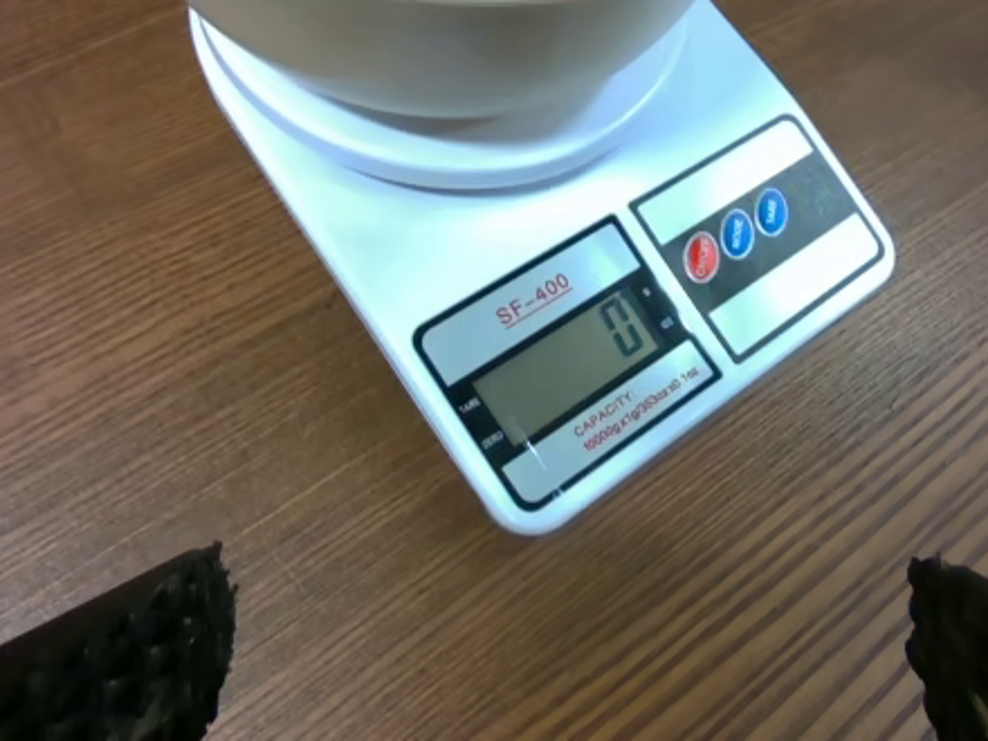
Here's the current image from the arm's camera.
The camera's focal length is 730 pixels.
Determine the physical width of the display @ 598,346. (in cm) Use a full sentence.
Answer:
From the image, the width of the display @ 598,346 is estimated at 1.9 cm.
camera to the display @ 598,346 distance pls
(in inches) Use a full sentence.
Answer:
From where the picture was taken, the display @ 598,346 is about 7.8 in away.
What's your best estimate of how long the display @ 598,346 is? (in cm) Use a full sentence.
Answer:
The longest side of the display @ 598,346 is approximately 4.9 cm.
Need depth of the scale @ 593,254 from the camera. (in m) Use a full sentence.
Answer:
The camera sees the scale @ 593,254 at a depth of 0.205 m.
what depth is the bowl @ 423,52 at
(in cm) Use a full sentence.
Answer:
The bowl @ 423,52 is at a depth of 13.9 cm.
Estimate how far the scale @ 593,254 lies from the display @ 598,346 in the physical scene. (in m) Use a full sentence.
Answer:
Measured point to point, the display @ 598,346 and the scale @ 593,254 are 0.026 m apart.
